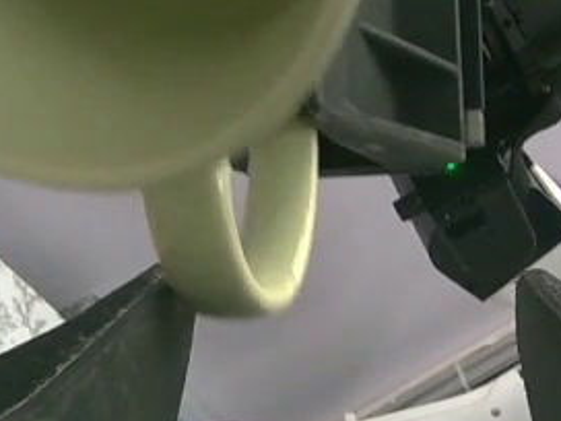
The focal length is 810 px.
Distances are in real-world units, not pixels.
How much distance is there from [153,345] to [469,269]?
22.7 cm

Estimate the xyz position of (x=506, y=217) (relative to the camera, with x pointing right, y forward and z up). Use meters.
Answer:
(0.091, 0.320, -0.003)

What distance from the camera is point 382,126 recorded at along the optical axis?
17.1cm

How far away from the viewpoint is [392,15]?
0.193 m

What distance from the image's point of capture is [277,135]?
0.151m

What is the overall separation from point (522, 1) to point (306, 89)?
0.213 m

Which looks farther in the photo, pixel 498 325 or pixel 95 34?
pixel 498 325

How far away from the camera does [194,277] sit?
0.404ft

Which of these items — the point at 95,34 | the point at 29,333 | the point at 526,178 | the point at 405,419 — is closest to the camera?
the point at 95,34

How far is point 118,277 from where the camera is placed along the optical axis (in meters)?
0.770

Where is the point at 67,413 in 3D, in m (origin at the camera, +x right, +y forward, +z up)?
(-0.023, 0.092, -0.022)

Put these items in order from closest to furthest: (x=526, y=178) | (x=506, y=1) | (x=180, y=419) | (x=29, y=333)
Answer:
(x=506, y=1), (x=526, y=178), (x=29, y=333), (x=180, y=419)

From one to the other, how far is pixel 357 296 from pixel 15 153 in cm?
71.0

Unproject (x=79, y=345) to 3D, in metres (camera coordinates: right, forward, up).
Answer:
(-0.025, 0.104, -0.017)

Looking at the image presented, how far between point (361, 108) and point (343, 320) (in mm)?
665

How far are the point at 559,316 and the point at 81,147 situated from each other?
0.071 m

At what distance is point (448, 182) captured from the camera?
0.318 meters

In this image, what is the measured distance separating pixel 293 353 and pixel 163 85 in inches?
28.73

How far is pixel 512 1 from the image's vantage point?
10.98 inches

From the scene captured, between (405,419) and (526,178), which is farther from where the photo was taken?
(405,419)

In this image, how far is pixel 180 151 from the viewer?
103 mm

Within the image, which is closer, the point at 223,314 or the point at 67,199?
the point at 223,314

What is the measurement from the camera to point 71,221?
28.86 inches
